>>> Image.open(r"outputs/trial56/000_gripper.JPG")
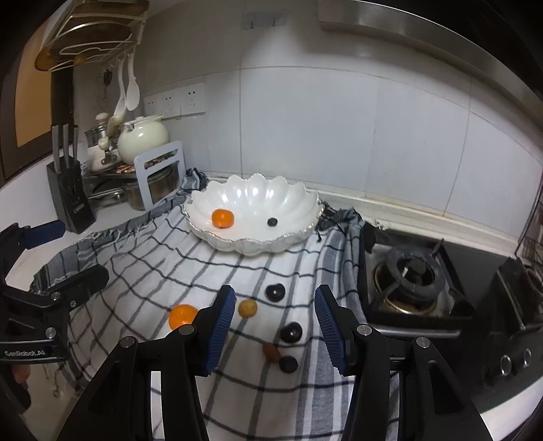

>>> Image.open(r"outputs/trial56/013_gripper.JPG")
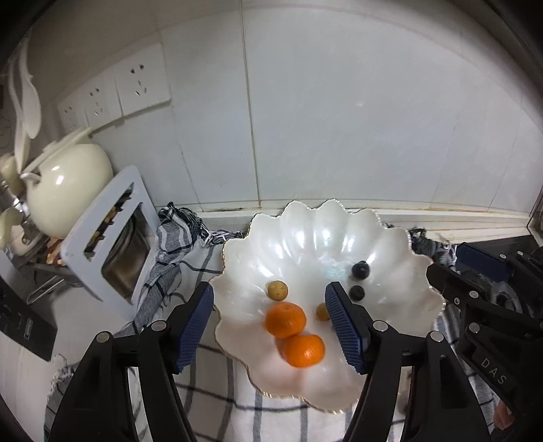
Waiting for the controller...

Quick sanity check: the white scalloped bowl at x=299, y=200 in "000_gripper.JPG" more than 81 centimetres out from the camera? No
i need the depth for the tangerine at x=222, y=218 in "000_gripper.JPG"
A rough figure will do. Roughly 41 centimetres
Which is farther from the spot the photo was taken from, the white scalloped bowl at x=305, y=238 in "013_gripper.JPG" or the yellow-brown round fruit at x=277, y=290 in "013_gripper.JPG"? The white scalloped bowl
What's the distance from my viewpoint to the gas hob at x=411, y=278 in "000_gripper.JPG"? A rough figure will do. Roughly 28 centimetres
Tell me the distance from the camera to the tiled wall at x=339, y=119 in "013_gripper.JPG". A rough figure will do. Roughly 24 centimetres
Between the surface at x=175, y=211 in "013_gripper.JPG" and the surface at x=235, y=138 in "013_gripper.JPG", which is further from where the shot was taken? The surface at x=175, y=211 in "013_gripper.JPG"
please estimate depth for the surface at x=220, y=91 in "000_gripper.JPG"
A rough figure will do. Roughly 44 centimetres
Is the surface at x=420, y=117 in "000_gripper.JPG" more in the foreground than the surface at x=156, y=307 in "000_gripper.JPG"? No
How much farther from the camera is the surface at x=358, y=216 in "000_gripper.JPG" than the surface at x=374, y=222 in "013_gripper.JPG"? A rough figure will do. 14 centimetres
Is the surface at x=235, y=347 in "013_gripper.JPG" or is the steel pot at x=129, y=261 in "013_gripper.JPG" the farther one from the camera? The steel pot at x=129, y=261 in "013_gripper.JPG"
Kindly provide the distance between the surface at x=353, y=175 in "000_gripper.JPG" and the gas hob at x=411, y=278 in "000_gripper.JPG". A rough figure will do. Roughly 30 centimetres
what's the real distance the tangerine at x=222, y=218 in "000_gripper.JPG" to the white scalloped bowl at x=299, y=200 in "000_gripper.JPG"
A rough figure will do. Roughly 18 centimetres
